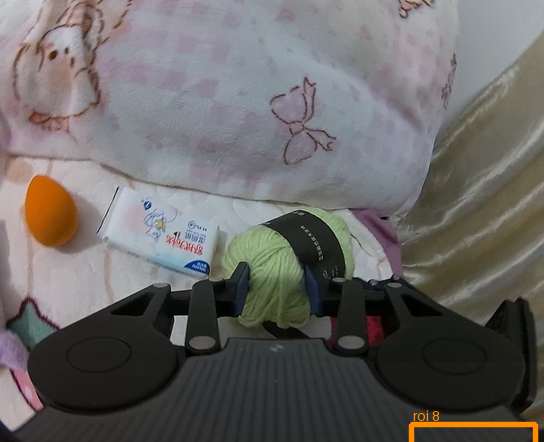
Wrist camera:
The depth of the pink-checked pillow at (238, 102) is 17.8cm.
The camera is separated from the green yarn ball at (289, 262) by 16.2cm.
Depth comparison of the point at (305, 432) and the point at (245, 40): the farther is the point at (245, 40).
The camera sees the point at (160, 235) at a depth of 16.8cm.
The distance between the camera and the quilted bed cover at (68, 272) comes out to 11.6cm.
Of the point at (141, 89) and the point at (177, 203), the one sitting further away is the point at (177, 203).
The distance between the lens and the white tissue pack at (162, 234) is 16.9cm.
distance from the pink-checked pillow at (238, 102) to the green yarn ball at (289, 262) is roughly 12.1cm
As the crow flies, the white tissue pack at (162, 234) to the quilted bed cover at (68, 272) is 7.4cm.
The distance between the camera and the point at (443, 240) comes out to 56.5cm.
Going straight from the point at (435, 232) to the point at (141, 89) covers 69.3cm.
